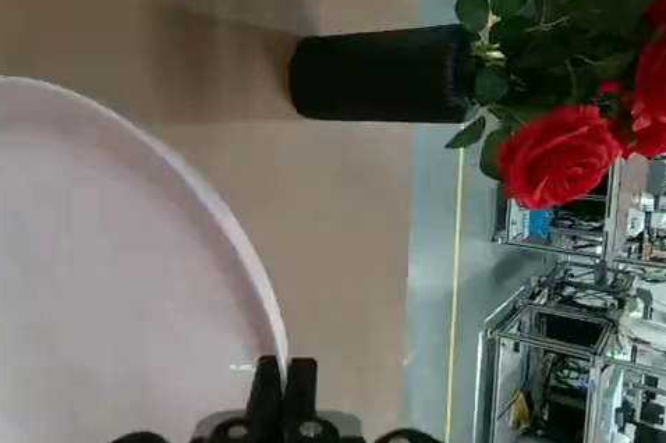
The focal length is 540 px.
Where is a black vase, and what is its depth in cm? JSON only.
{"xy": [378, 71], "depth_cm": 53.2}
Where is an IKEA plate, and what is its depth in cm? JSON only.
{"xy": [56, 287], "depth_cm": 18.0}
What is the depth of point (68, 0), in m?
0.385
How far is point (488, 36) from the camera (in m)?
0.502
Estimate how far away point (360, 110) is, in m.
0.563
